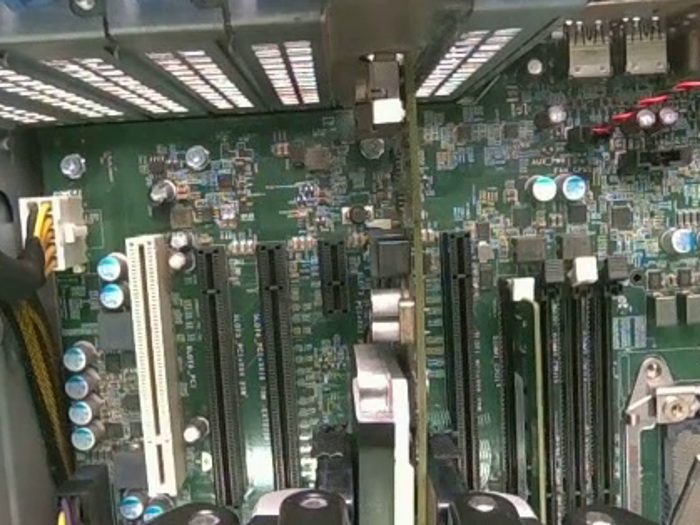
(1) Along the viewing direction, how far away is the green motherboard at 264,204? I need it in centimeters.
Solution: 22.1 centimeters
